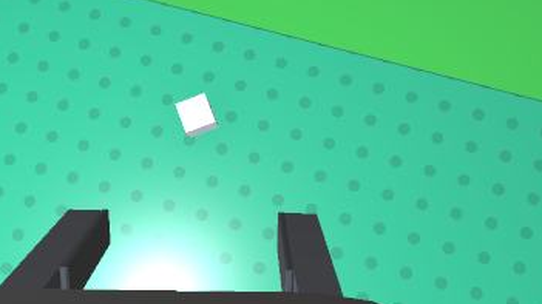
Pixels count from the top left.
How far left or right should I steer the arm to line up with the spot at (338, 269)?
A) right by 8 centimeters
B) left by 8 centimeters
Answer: A
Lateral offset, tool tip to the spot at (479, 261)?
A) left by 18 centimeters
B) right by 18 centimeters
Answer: B
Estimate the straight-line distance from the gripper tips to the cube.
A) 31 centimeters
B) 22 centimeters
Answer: B
